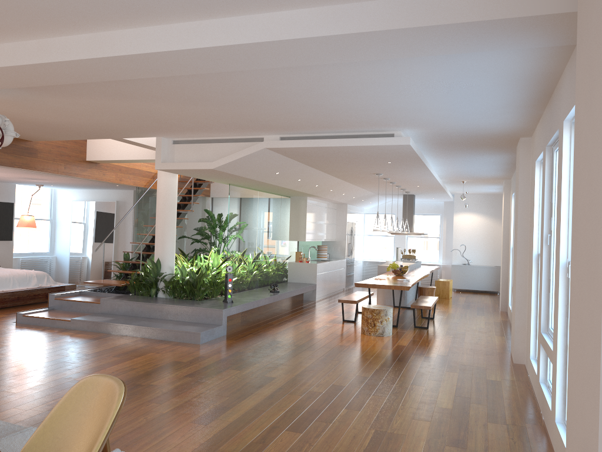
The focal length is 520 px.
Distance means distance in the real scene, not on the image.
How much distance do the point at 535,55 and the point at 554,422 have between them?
100 inches

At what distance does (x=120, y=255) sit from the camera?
1248 centimetres

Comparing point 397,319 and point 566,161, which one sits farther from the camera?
point 397,319

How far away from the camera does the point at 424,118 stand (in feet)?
17.8

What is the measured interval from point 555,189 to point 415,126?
1.75 meters

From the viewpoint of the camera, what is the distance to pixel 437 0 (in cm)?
282

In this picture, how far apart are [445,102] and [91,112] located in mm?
3721

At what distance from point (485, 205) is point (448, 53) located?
1206 cm

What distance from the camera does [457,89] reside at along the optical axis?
14.1ft

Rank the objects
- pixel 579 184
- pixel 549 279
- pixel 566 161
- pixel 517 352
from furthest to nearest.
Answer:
pixel 517 352 > pixel 549 279 > pixel 566 161 > pixel 579 184

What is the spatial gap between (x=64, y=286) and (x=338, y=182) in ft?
18.9

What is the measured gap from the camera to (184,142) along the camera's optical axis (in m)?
7.14

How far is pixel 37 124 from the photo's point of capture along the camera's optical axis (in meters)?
6.46

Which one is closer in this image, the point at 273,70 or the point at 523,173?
the point at 273,70

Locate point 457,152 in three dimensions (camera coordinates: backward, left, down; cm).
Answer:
(-754, -226, -106)

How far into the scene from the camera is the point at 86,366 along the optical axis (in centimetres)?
548

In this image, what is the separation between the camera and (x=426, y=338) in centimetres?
757

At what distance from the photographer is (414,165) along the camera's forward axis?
7.67m

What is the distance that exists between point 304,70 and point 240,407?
2.78 metres

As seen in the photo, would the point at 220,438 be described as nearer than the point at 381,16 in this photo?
No

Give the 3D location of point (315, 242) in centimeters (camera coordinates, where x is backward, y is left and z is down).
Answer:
(-1350, -39, 42)

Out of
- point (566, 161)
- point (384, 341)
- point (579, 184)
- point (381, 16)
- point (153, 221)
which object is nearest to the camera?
point (579, 184)

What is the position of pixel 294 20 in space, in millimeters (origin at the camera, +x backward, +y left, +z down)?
(-3090, 37, -1218)
